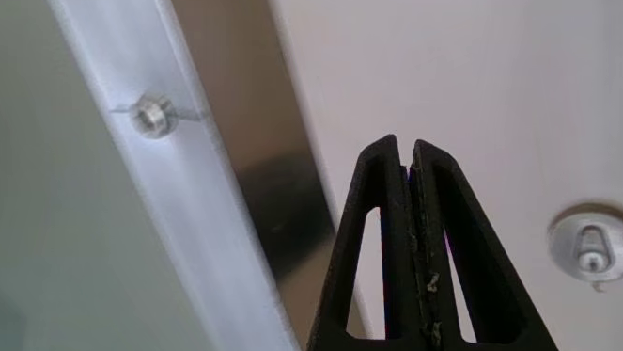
Compared with pixel (546, 245), is pixel (502, 27) closer to the camera?

Yes

dist pixel (546, 245) to the round lock at (594, 247)?

Approximately 27 millimetres

How far apart, point to point, are pixel (588, 15) and pixel (406, 41)?

Approximately 93 millimetres

What depth would a depth sensor at the camera report for the round lock at (594, 247)?

Approximately 335 millimetres

